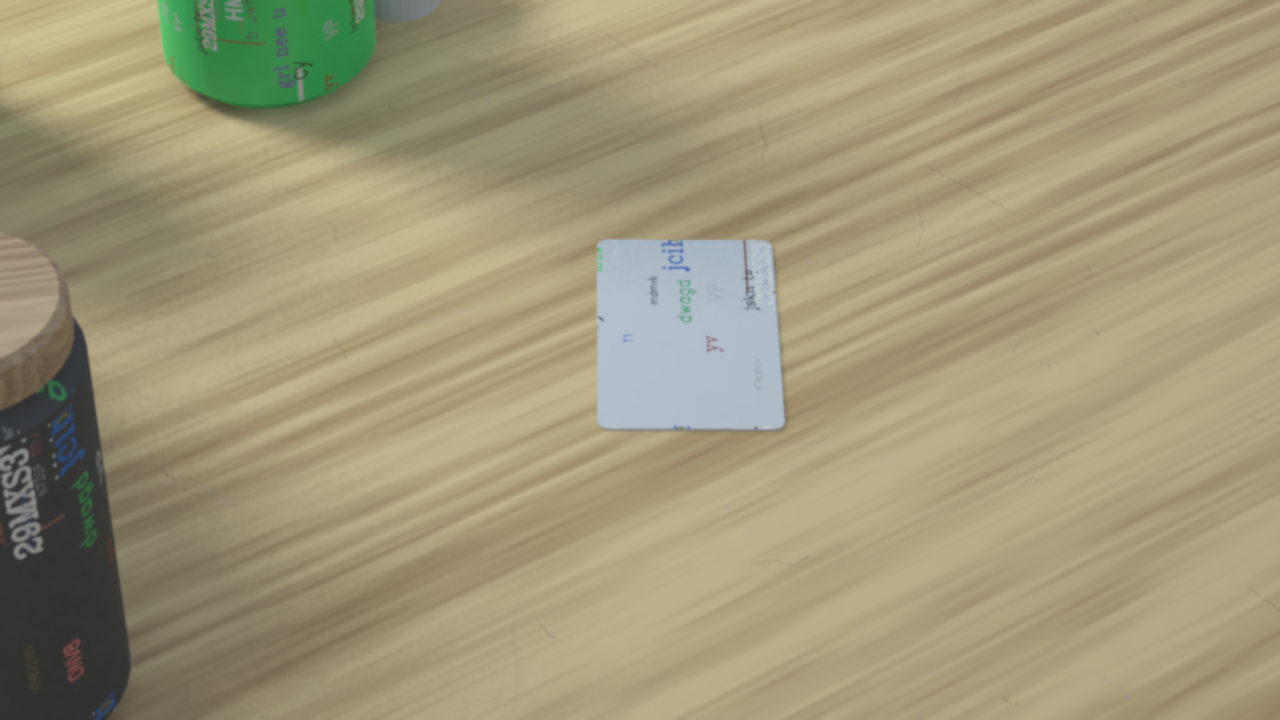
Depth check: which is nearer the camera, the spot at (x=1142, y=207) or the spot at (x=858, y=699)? the spot at (x=858, y=699)
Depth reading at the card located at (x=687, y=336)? approx. 89.1 centimeters
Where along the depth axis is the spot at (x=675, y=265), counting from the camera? approx. 91.6 centimeters
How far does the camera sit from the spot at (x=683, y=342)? approx. 88.9 centimeters
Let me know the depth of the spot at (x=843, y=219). approx. 93.5 centimeters
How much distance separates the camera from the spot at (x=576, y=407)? approx. 86.8 centimeters
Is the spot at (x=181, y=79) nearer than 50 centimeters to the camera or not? nope
